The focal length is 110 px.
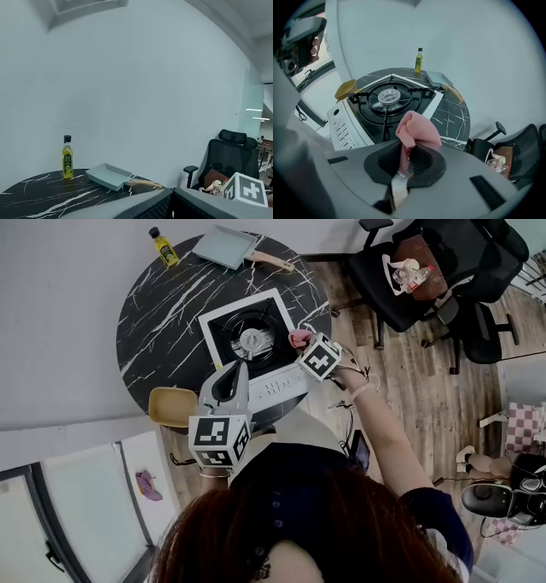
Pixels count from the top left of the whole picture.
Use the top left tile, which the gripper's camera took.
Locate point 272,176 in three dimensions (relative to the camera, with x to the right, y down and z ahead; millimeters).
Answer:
(1762, 842, 654)

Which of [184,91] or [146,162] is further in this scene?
[184,91]

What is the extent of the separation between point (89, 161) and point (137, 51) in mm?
963

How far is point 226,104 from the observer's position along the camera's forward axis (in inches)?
49.38

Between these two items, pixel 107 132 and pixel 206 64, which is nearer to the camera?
pixel 107 132

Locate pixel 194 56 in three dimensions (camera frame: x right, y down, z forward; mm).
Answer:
(593, -619, 1128)

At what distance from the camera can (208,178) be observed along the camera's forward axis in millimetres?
874

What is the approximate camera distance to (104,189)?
46.4cm

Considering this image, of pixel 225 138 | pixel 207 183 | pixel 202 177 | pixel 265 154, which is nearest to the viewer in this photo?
pixel 207 183

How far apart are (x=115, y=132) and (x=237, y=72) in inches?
77.07

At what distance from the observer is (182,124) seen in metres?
1.070

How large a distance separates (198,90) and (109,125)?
958mm

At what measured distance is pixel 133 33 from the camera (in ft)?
3.202

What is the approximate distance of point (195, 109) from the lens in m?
1.113

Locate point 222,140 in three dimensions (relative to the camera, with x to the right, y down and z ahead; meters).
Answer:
(1.043, 0.359, 1.117)

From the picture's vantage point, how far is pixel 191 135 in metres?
1.096

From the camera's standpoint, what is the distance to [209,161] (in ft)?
3.419

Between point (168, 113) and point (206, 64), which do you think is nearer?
point (168, 113)

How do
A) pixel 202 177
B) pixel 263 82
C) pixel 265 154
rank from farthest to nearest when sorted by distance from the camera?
pixel 265 154 > pixel 263 82 > pixel 202 177

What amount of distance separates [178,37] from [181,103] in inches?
28.08

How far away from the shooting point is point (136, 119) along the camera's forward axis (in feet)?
3.180

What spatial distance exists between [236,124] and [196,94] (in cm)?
97.1

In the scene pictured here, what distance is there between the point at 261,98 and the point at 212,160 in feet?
6.810
